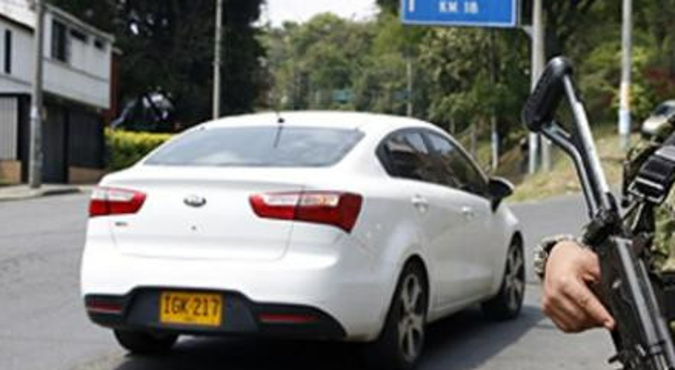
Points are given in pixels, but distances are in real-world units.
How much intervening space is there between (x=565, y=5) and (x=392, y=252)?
105 feet

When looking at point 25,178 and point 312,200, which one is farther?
point 25,178

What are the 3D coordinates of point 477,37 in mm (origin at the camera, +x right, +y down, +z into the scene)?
(5357, -5649, 43482)

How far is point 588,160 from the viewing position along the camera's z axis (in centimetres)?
212

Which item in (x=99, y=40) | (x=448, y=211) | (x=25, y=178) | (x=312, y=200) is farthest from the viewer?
(x=99, y=40)

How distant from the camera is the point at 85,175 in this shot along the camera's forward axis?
39558 millimetres

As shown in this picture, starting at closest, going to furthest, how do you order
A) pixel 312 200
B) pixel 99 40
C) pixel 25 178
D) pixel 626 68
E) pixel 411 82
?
1. pixel 312 200
2. pixel 626 68
3. pixel 25 178
4. pixel 99 40
5. pixel 411 82

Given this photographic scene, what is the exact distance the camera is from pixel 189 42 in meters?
48.2

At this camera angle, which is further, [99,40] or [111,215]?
[99,40]

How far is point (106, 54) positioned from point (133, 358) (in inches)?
1461

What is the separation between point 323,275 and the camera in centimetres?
594

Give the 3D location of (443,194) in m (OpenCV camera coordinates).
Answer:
(0.66, 0.06, 7.13)

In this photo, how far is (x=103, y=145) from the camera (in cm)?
4109

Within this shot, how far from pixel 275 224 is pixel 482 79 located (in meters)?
38.4

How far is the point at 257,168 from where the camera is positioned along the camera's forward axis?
626cm

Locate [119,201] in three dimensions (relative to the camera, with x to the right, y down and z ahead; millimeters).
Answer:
(-1176, 91, 6306)

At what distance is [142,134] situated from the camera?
1766 inches

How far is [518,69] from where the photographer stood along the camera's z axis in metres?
43.0

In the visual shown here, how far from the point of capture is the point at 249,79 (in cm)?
5108

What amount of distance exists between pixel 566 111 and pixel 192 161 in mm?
4417

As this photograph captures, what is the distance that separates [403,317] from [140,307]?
4.78 feet

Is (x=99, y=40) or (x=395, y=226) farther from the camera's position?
(x=99, y=40)

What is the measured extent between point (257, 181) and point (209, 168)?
348 millimetres
